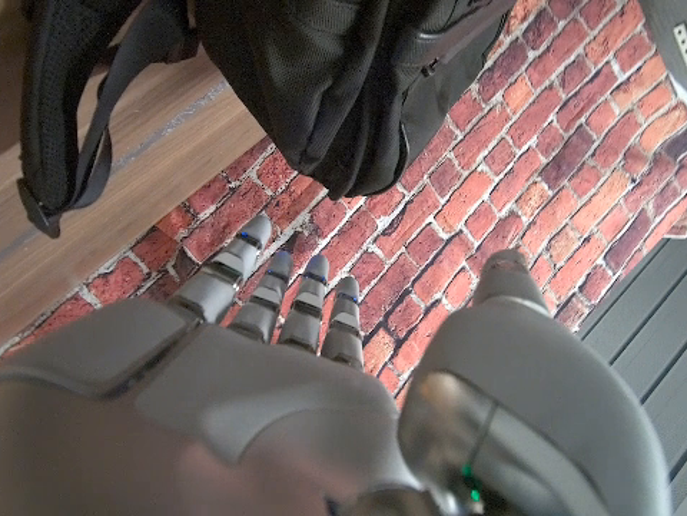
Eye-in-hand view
- am i right that the loose strap @ [76, 99] is further from camera than the spot at pixel [578, 93]
= no
- am i right that the spot at pixel [39, 268] is further from camera than the spot at pixel [138, 36]
= yes
- am i right that the spot at pixel [315, 115] is further from camera than the spot at pixel [335, 29]
= yes
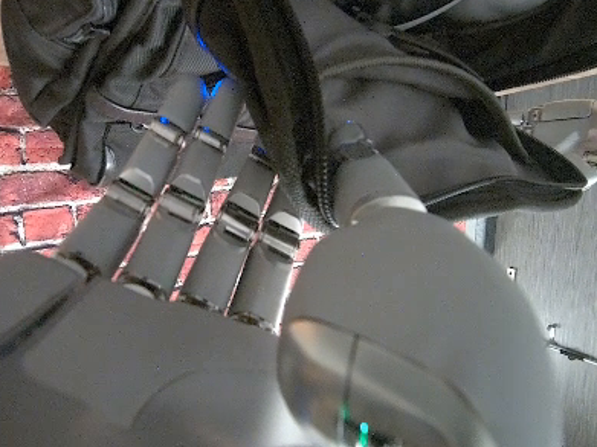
- am i right that the spot at pixel [60, 199] is further from camera than the spot at pixel [506, 78]
= yes
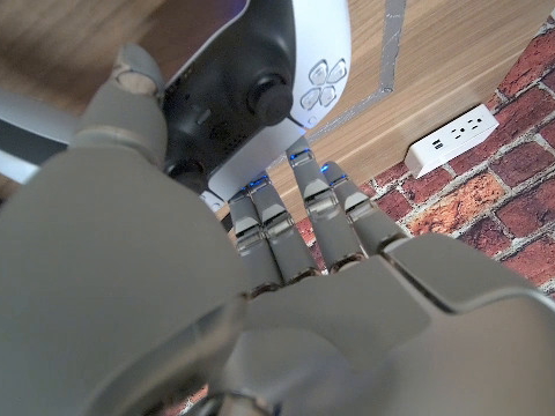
- am i right that the spot at pixel [291, 126] is further from camera than the spot at pixel [81, 90]
= no
